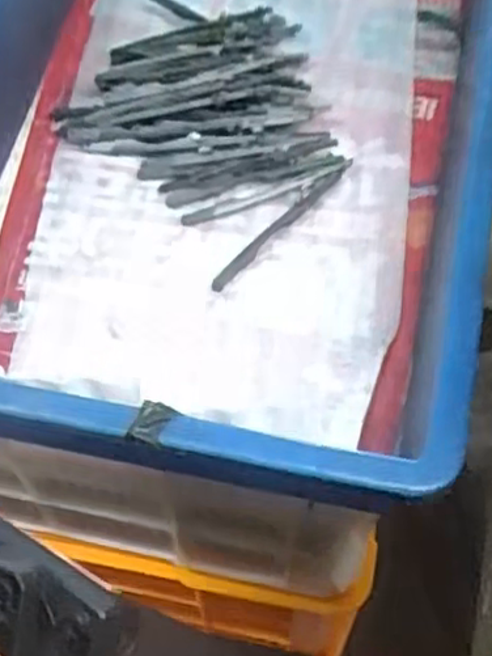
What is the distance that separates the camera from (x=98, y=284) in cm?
45.6

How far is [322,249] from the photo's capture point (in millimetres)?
470

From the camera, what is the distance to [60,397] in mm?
345

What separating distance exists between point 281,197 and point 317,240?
34 mm

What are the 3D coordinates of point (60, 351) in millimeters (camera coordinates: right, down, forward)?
(-100, 13, 442)

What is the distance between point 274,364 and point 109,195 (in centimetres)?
14.3

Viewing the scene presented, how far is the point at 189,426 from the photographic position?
0.34 meters

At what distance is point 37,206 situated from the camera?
48.9 centimetres

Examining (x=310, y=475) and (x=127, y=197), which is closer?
(x=310, y=475)

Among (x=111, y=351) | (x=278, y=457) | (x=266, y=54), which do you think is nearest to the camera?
(x=278, y=457)

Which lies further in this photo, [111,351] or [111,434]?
[111,351]

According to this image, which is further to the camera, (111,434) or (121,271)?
(121,271)

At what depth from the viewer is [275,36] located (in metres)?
0.53

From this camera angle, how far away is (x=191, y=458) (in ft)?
1.14

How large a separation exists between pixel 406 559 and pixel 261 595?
12.1 centimetres

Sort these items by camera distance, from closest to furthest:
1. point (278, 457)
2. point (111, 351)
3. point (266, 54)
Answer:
point (278, 457) < point (111, 351) < point (266, 54)

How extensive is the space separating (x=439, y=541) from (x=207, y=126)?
1.208 feet

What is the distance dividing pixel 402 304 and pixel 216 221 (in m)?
0.11

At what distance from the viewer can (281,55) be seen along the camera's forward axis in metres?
0.52

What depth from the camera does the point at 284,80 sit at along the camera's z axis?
1.683 feet

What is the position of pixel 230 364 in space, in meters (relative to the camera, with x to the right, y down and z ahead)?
(-0.008, 0.020, 0.439)

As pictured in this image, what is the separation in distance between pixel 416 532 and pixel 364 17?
0.37 meters

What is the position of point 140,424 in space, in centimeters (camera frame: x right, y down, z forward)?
(-4.3, 4.0, 33.4)
